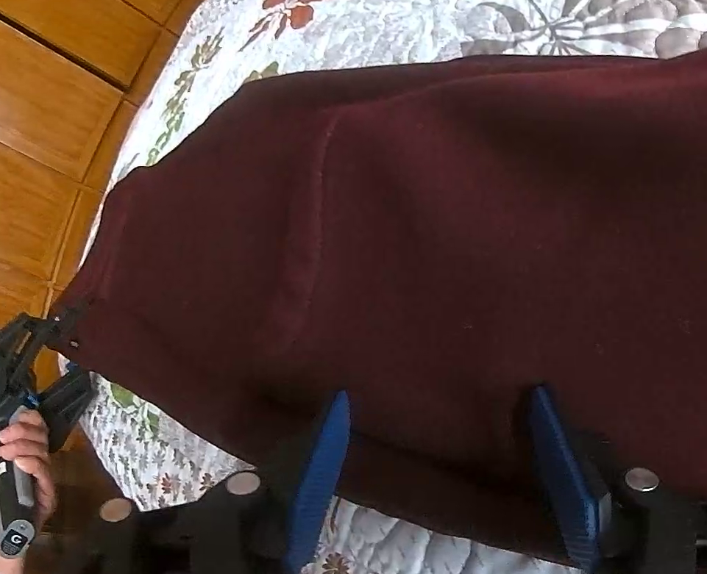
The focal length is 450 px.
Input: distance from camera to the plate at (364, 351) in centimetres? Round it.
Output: plate not found
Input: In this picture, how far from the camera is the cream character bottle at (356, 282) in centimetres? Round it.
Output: not visible
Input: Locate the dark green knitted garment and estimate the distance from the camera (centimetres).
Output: no dark green knitted garment in view
